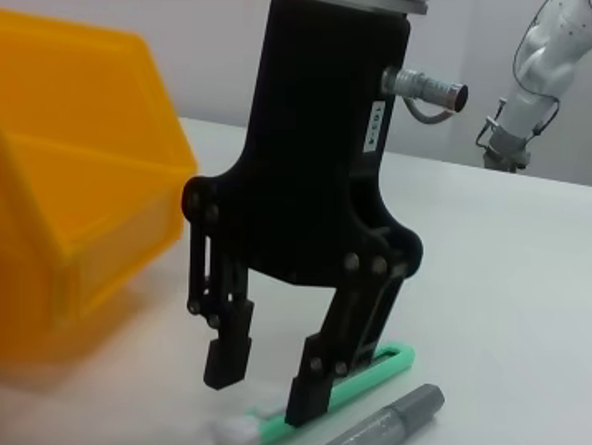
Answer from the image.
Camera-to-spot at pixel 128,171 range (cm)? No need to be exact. 50
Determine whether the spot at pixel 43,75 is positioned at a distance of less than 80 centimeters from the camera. yep
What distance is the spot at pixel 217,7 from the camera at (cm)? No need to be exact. 82
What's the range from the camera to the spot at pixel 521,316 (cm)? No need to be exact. 53
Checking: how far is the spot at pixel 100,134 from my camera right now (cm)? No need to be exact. 50
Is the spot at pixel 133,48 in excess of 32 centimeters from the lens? yep
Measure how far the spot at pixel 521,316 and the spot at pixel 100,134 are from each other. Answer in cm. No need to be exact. 23
